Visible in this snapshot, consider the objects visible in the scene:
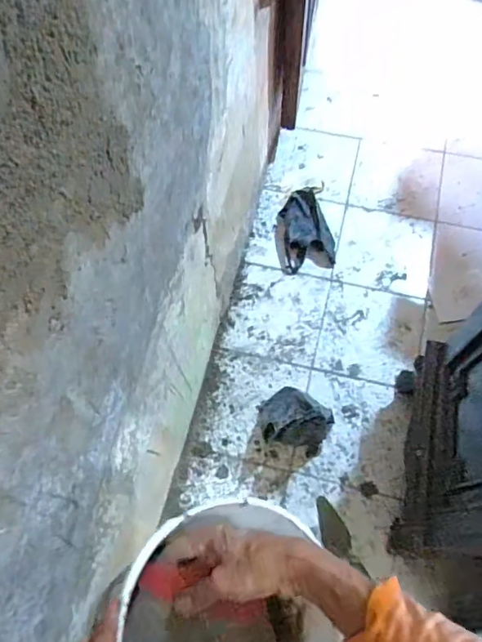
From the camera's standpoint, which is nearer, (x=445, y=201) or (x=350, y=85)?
(x=445, y=201)

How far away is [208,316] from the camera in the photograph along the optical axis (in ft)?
4.52

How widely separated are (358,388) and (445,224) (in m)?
0.64

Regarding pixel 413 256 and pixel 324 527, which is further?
pixel 413 256

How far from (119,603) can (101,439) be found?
1.203ft

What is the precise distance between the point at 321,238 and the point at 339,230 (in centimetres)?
8.3

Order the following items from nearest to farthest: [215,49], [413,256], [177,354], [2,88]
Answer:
1. [2,88]
2. [215,49]
3. [177,354]
4. [413,256]

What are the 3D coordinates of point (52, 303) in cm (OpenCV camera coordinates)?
(-21.2, -2.0, 57.0)

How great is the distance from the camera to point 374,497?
1.35 meters

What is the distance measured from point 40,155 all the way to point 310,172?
4.616 feet

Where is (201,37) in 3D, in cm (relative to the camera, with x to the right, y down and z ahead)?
(-6.6, -47.3, 84.5)

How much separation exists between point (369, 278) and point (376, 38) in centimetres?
109.4

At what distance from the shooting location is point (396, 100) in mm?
1873

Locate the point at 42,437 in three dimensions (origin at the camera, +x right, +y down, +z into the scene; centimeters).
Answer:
(-24.0, 14.0, 60.9)

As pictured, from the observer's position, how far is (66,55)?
19.49 inches

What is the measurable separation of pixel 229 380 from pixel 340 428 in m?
0.35

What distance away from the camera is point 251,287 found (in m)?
1.61

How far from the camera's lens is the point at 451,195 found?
1707 millimetres

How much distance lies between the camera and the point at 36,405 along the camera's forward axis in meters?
0.58

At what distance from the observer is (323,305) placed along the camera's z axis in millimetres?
1579

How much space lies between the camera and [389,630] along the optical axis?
1.341 feet

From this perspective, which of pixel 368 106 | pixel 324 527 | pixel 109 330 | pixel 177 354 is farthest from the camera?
pixel 368 106

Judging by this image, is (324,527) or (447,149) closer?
(324,527)
